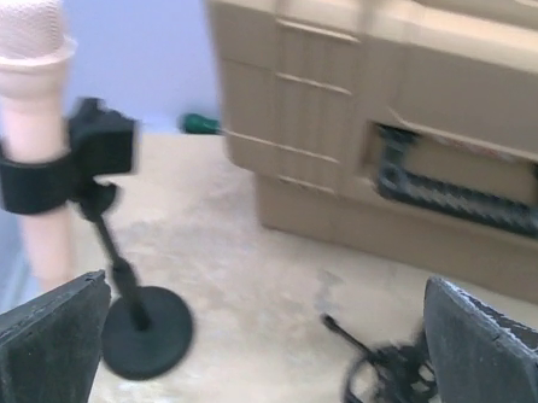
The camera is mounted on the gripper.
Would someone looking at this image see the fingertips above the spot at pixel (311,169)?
no
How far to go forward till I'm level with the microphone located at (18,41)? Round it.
around 0.15 metres
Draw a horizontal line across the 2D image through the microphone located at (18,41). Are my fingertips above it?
no
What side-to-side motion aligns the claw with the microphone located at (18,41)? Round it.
left: 0.13 metres
